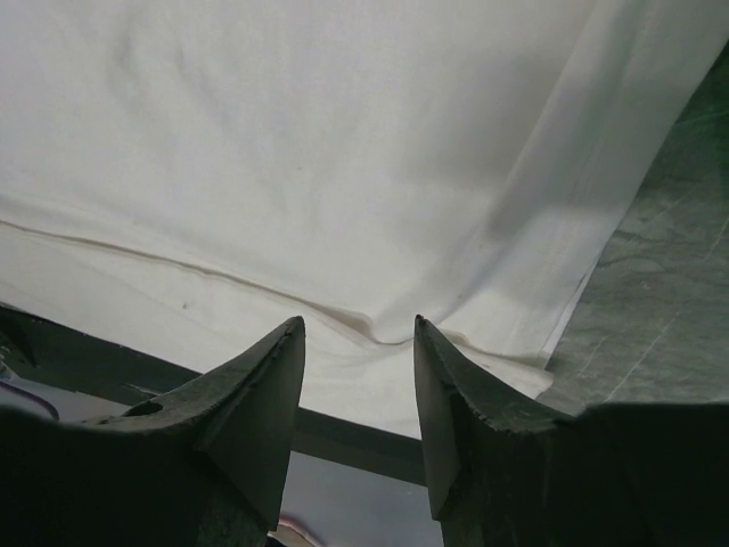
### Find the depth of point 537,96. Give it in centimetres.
14.9cm.

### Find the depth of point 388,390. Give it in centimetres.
31.4cm.

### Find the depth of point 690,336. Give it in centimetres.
21.1cm.

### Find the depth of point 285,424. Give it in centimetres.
11.9cm.

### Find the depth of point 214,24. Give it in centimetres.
15.5cm.

